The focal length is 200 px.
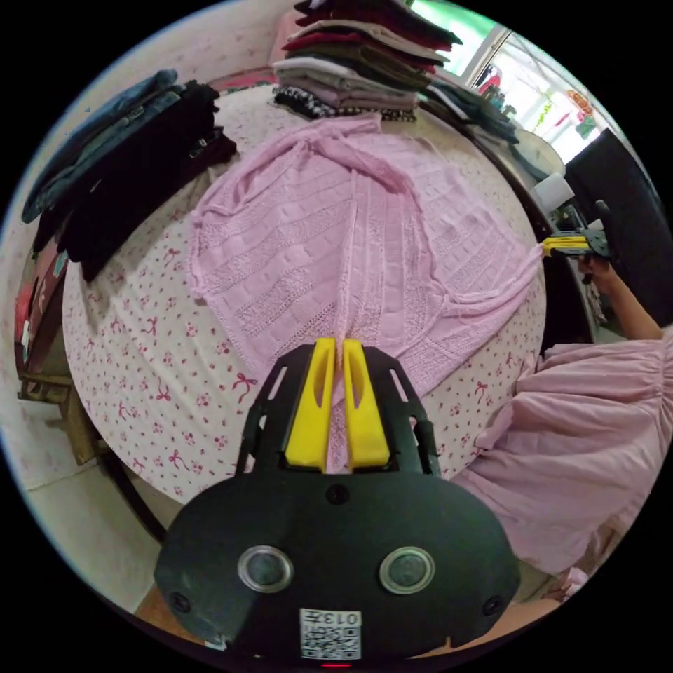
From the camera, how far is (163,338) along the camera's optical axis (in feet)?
0.727

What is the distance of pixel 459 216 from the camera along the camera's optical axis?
1.056 feet

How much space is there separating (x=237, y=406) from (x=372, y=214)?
352 millimetres

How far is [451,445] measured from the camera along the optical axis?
0.863ft

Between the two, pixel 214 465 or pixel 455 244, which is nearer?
pixel 214 465

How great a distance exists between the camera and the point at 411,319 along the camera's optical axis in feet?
0.872

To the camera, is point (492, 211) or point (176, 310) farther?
point (492, 211)

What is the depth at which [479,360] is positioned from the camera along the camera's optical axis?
29.1 cm

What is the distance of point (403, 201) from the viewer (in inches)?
11.75

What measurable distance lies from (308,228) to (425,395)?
0.302 metres

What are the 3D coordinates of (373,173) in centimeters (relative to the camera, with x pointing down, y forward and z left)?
(-31.1, 28.4, -6.2)

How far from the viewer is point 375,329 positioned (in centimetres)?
25.3

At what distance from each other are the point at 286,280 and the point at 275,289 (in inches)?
0.80

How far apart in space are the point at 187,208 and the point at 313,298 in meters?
0.312

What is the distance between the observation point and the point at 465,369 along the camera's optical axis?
28.4 centimetres

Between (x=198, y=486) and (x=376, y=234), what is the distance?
474mm

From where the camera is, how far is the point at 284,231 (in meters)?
0.264

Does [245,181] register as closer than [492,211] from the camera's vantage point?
Yes

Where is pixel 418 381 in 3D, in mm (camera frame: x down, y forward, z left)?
(54, 260, -110)

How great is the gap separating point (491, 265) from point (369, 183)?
0.965 feet

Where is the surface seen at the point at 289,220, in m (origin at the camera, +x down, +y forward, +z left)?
(-0.188, 0.267, 0.078)
